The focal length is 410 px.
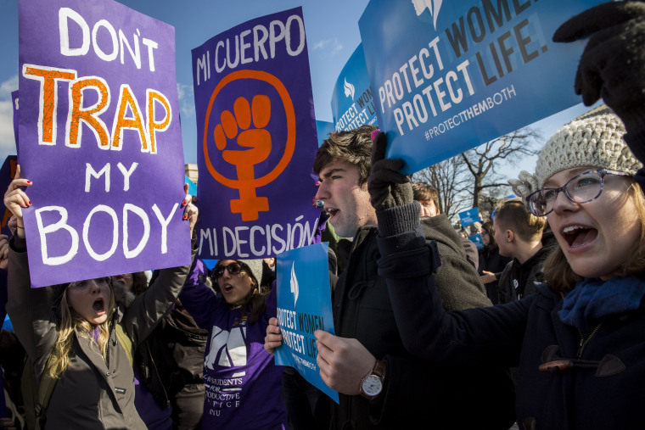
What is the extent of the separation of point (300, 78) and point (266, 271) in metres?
1.50

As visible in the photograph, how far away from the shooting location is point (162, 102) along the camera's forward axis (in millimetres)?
2273

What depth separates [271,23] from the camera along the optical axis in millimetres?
2441

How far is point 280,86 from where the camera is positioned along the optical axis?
7.95 ft

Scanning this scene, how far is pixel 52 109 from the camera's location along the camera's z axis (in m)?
1.88

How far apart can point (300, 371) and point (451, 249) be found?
760 millimetres

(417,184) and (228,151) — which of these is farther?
(417,184)

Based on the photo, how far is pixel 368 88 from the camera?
3.16 m

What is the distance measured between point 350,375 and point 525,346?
510 millimetres

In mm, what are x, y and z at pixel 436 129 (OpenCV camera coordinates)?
(320, -240, 1137)

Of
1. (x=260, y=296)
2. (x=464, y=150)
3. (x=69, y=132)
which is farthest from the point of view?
(x=260, y=296)

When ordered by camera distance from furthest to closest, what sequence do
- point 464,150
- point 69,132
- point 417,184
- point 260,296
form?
point 417,184 > point 260,296 > point 69,132 > point 464,150

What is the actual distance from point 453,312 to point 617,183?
0.60 meters

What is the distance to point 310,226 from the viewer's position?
235cm

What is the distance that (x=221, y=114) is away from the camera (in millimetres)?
2584

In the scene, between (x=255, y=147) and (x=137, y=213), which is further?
(x=255, y=147)

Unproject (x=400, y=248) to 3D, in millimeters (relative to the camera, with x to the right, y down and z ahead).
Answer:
(238, 101, 1242)

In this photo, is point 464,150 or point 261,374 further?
point 261,374

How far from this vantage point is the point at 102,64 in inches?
80.6

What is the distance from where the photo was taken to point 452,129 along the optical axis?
1085 millimetres

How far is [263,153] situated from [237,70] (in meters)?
0.55

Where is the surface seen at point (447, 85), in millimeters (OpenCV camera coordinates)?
(339, -351, 1097)

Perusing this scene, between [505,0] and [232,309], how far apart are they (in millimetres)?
2514
